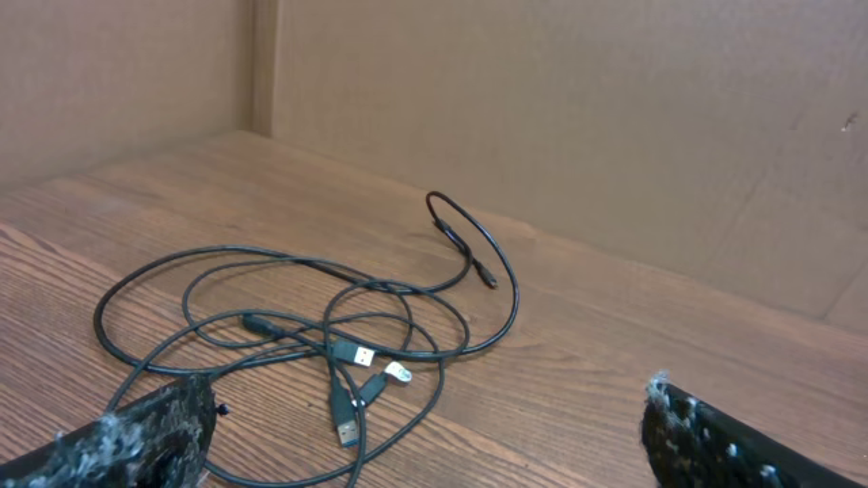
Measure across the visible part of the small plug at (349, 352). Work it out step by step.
Actual span ≈ 3.2 cm
Edge pixels: (332, 347), (372, 360)
Apparent span = sqrt((372 - 332)^2 + (360 - 347)^2) = 42 px
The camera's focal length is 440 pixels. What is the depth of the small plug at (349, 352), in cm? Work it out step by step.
Distance = focal length * actual span / apparent span = 440 * 3.2 / 42 = 33.5 cm
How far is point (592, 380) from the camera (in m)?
0.37
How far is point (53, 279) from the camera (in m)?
0.34
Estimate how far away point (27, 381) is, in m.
0.27
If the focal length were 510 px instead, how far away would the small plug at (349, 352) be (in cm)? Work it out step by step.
Distance = focal length * actual span / apparent span = 510 * 3.2 / 42 = 38.9 cm
